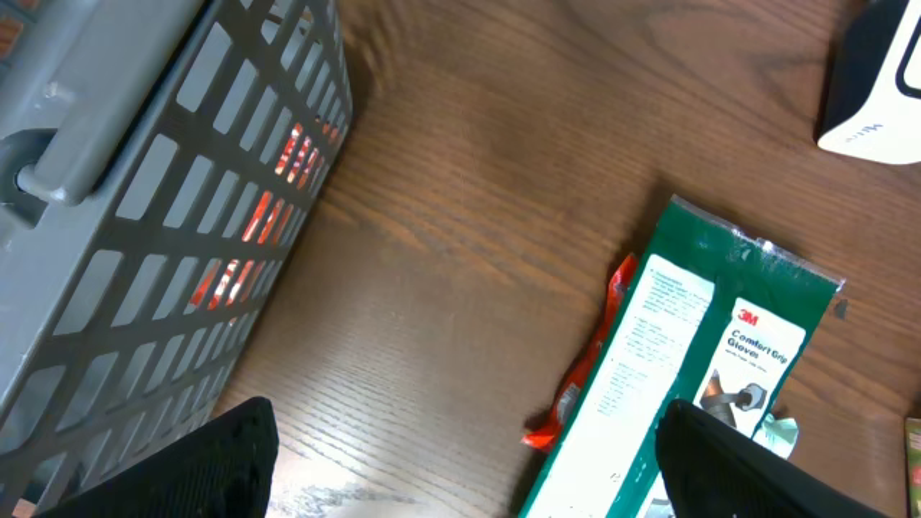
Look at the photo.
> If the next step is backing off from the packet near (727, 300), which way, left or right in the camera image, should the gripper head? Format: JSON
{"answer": "left"}
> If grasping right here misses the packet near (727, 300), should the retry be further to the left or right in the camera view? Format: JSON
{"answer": "right"}
